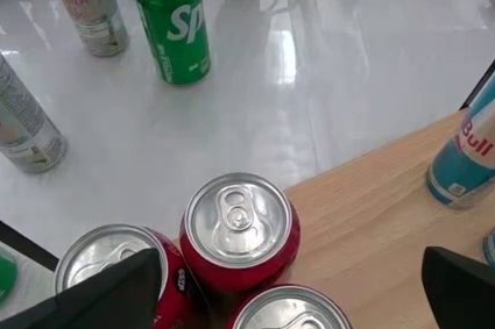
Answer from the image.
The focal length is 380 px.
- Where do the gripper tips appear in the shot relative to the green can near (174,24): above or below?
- Below.
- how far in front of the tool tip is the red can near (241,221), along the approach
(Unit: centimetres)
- 8.0cm.
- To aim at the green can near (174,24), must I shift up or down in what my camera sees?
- Up.
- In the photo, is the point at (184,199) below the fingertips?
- No.
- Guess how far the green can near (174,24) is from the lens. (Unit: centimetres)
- 37.1cm.
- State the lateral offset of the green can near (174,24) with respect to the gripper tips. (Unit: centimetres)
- Left: 9.4cm.
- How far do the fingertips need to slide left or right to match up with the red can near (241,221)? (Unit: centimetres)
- Left: 1.9cm.
